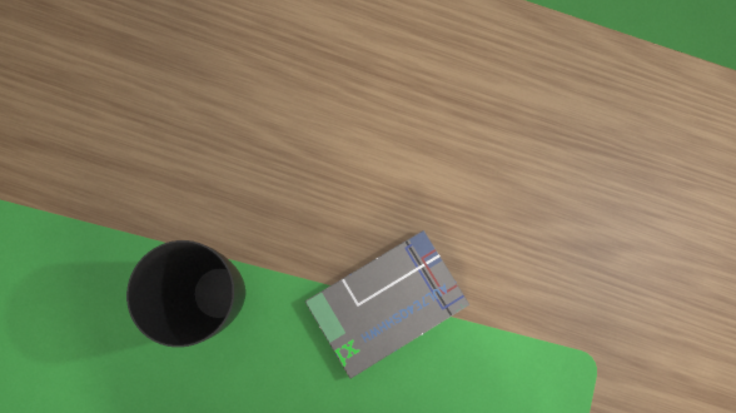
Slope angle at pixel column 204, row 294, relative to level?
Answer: 0 degrees
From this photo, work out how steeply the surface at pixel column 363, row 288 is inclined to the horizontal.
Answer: 0 degrees
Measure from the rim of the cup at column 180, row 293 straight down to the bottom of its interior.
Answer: 0.100 m
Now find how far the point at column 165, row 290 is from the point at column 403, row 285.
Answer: 0.182 m
